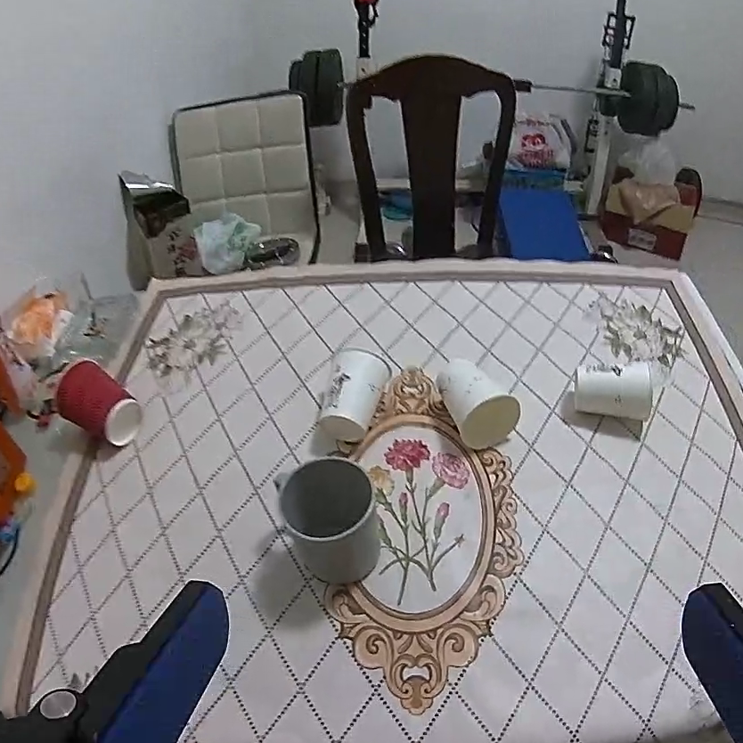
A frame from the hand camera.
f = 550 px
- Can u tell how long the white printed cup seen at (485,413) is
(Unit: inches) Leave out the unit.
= 4.0
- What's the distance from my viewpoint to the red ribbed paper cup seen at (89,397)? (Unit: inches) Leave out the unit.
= 22.1
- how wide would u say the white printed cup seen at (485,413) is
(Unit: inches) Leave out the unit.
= 2.4
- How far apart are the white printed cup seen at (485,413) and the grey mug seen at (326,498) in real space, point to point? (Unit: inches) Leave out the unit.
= 7.6
